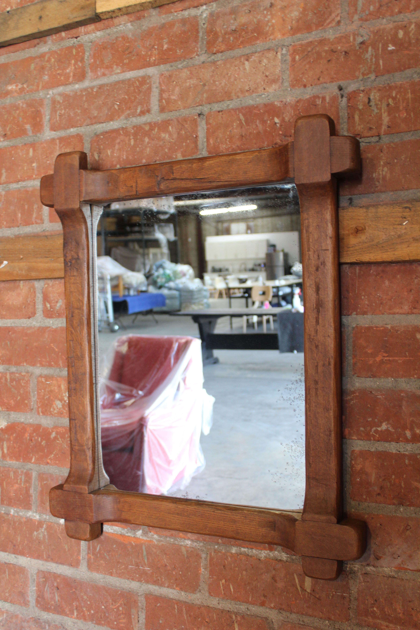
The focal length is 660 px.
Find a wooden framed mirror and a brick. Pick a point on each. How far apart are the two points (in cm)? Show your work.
Wooden framed mirror: pixel (321, 344), depth ≈ 72.3 cm
Brick: pixel (276, 586), depth ≈ 77.1 cm
Offset in the image plane ≈ 28.6 cm
Depth offset = 77.1 - 72.3 = 4.8 cm
Straight-line distance = sqrt(offset in the image plane^2 + depth offset^2) = sqrt(28.6^2 + 4.8^2) = 29.0 cm
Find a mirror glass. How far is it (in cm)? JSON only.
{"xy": [203, 347], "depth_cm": 84.5}
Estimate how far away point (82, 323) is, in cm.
83.3
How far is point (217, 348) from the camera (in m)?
0.835
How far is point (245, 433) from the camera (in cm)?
80.1
